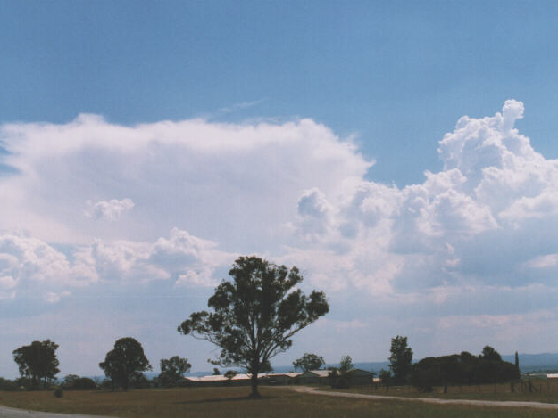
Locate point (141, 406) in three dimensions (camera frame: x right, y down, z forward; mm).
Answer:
(-17063, 24635, 67185)

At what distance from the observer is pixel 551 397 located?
56959 millimetres

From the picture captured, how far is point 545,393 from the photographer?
63761mm

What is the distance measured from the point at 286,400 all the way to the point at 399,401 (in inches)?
672

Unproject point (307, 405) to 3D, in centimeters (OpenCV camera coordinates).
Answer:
(333, 2281, 6224)

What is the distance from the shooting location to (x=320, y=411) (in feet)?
169

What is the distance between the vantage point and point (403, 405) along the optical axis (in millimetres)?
56407

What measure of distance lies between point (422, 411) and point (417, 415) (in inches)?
173

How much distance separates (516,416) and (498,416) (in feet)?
4.05

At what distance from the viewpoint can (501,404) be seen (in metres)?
50.7

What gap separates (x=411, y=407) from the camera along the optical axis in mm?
51416

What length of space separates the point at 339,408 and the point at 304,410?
4119mm

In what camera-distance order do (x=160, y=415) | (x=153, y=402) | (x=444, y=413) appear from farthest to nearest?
1. (x=153, y=402)
2. (x=160, y=415)
3. (x=444, y=413)

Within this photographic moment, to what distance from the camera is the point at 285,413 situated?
50.2 m

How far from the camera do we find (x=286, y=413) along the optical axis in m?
49.1

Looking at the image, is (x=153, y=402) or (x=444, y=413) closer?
(x=444, y=413)

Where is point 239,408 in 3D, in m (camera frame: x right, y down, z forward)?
(-4.34, 22.20, 59.70)

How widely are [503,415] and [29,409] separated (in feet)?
202

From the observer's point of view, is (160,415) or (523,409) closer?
(523,409)

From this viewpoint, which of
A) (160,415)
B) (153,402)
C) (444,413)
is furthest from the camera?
(153,402)

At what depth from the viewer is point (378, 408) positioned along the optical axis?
52468 mm

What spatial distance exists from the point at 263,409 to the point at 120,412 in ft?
49.4
